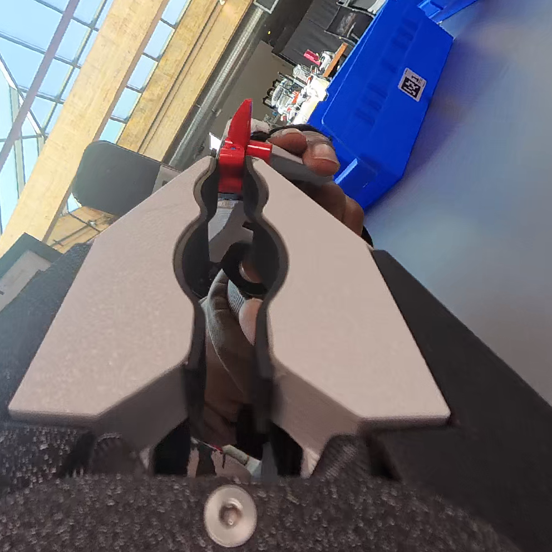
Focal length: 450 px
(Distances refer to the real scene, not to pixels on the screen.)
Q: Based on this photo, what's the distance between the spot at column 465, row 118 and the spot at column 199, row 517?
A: Roughly 0.416m
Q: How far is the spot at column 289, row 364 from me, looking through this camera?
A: Roughly 0.074m
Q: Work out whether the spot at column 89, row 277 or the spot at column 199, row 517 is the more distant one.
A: The spot at column 89, row 277
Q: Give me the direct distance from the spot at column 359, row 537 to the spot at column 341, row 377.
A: Roughly 0.023m
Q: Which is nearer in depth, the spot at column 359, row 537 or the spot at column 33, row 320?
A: The spot at column 359, row 537
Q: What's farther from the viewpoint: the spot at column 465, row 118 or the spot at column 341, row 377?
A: The spot at column 465, row 118
